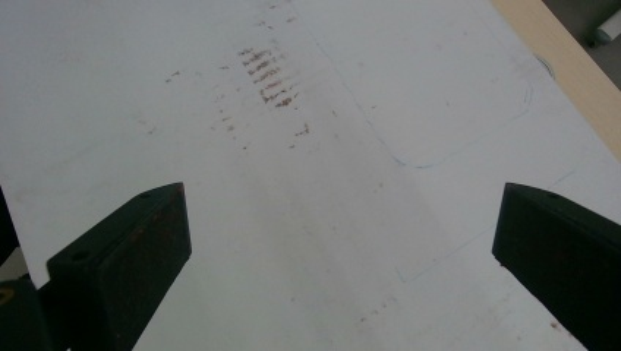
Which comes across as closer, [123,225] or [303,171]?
[123,225]

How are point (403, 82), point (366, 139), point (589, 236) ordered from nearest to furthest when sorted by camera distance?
point (589, 236) < point (366, 139) < point (403, 82)

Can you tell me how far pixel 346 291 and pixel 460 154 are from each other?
0.165m

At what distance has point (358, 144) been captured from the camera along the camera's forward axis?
11.47 inches

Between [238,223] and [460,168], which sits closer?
[238,223]

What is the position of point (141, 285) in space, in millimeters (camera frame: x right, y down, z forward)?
(-36, 24, 68)

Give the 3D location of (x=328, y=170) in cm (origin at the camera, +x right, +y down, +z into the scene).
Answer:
(1.7, -0.4, 28.2)

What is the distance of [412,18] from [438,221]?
0.217 m

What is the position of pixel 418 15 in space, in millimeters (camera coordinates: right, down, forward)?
(116, -172, 340)

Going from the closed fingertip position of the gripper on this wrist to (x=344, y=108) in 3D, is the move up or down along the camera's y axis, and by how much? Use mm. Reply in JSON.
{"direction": "up", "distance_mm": 69}

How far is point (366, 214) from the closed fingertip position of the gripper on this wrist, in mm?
168

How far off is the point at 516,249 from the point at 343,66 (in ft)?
0.856

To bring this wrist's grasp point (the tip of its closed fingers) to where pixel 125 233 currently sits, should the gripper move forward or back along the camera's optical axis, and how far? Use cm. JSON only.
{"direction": "back", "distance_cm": 4.8}

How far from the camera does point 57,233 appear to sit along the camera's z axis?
24.9cm

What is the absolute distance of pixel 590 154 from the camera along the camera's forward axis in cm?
31.0

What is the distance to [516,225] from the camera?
86 mm

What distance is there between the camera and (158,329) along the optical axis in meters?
0.236

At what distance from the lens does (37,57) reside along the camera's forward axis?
0.289 meters

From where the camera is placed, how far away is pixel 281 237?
0.860 feet

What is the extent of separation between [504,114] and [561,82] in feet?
0.343

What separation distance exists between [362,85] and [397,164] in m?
0.085

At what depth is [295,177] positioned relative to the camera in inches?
10.92

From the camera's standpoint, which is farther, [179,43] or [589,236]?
[179,43]

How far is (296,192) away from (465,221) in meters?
0.150

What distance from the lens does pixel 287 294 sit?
0.250 metres

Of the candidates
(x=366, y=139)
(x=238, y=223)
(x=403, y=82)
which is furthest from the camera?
(x=403, y=82)

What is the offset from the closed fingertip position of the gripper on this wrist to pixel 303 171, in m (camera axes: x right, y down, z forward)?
(-0.014, -0.009, 0.167)
